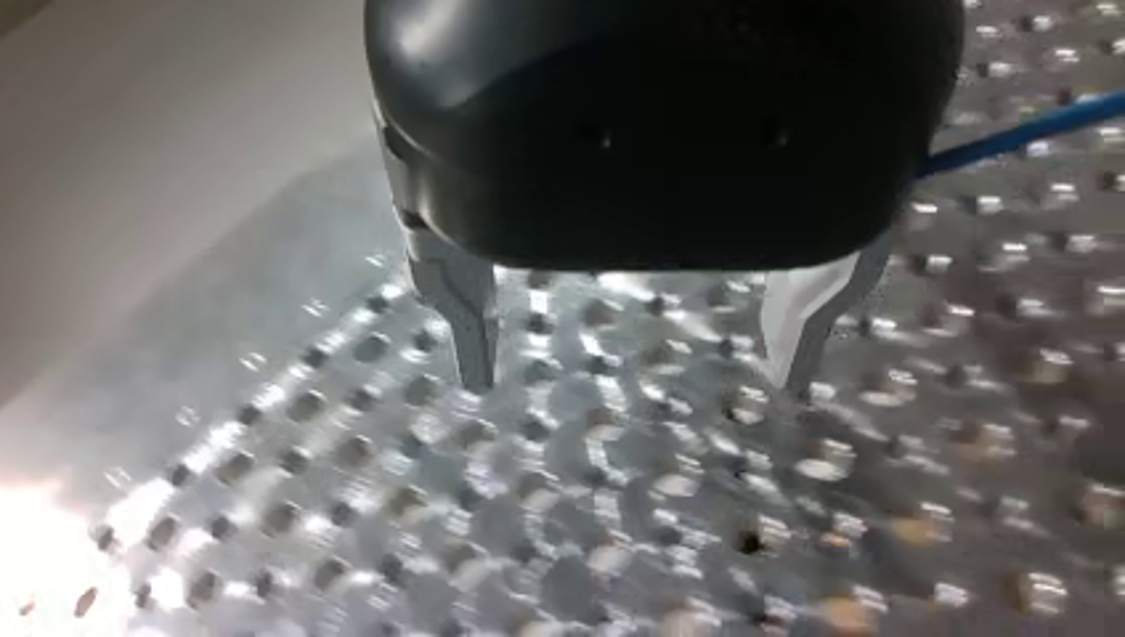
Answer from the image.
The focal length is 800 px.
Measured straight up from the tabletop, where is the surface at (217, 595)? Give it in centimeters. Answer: 0.0 cm.
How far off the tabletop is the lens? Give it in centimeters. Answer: 14.9 cm.
